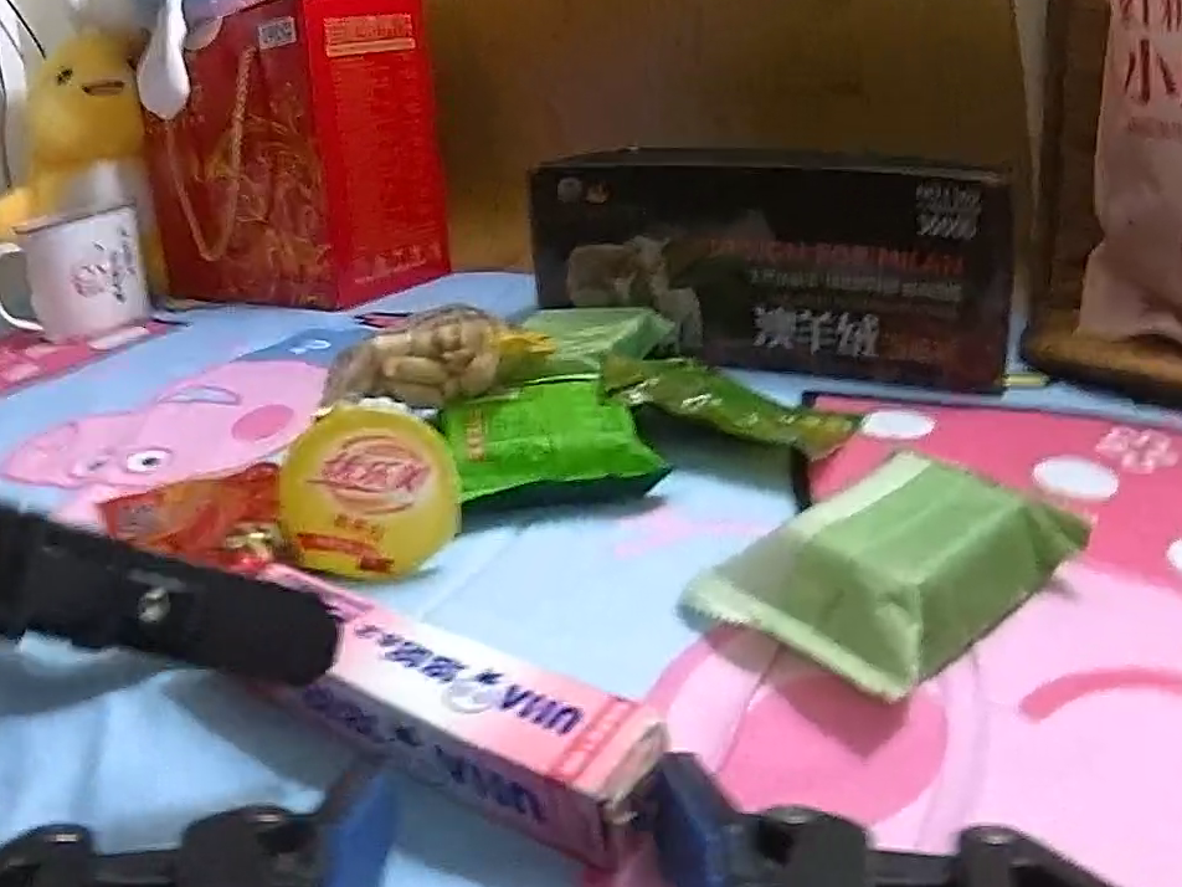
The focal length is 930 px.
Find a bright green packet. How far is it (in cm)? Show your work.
Position in the image: (684, 388)
Edges: (602, 365), (849, 438)
Apparent size = √((849 − 602)² + (438 − 365)²) = 258 px
True size ≈ 8.3 cm
Distance = focal length × true size / apparent size = 930 × 8.3 / 258 = 29.9 cm
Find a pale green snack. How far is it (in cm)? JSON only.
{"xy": [913, 562], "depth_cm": 18.3}
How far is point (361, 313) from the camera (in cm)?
49.9
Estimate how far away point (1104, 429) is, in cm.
27.6
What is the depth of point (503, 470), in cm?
26.0
